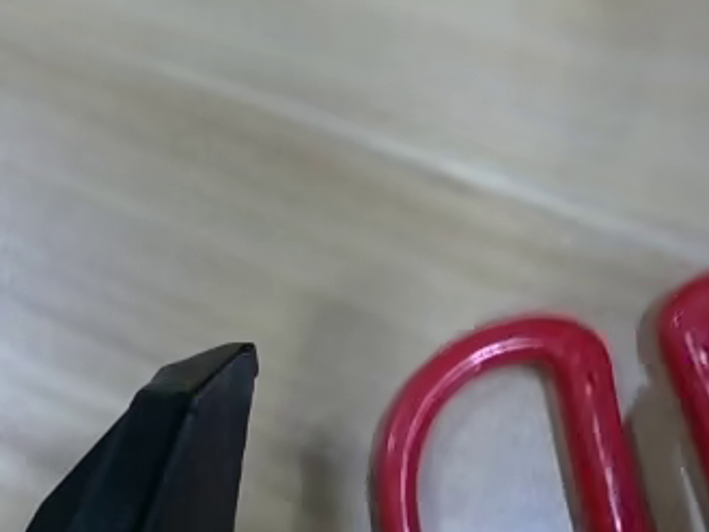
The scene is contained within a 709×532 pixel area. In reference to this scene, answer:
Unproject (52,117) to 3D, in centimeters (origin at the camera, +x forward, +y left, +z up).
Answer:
(15.7, 5.3, 2.6)

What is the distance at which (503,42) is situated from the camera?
16.1 centimetres

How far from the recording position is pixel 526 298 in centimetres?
14.3

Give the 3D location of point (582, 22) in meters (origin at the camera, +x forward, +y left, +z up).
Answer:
(0.163, -0.044, 0.047)

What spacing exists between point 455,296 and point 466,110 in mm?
36

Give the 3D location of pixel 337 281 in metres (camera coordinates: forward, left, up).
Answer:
(0.144, 0.003, -0.003)

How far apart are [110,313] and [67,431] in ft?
0.066

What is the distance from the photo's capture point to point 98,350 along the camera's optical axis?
0.461 ft

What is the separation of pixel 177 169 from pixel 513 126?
2.37 inches

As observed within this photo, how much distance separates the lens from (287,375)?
13.8cm

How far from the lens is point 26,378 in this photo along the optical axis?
139 millimetres

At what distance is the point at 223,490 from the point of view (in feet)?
0.356

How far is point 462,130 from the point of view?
0.507 ft

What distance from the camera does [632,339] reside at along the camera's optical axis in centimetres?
14.0

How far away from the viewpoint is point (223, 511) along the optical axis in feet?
0.354

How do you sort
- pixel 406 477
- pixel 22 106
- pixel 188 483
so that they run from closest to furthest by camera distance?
1. pixel 188 483
2. pixel 406 477
3. pixel 22 106

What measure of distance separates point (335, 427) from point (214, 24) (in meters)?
0.079

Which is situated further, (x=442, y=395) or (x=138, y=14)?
(x=138, y=14)

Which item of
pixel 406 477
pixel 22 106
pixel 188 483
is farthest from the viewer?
pixel 22 106

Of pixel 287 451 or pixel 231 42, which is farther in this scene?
pixel 231 42

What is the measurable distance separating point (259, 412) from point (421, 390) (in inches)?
1.02

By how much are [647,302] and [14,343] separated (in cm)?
10.5
